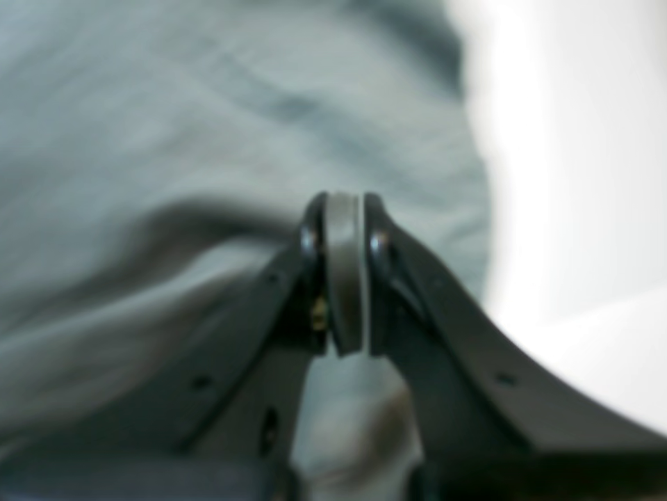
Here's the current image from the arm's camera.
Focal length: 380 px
further back: the spot at pixel (486, 204) or the spot at pixel (67, 131) - the spot at pixel (486, 204)
the spot at pixel (631, 316) depth (from camera) - 177 millimeters
the spot at pixel (660, 113) observed depth - 212 millimeters
closest between the spot at pixel (619, 186) and the spot at pixel (185, 67) - the spot at pixel (185, 67)
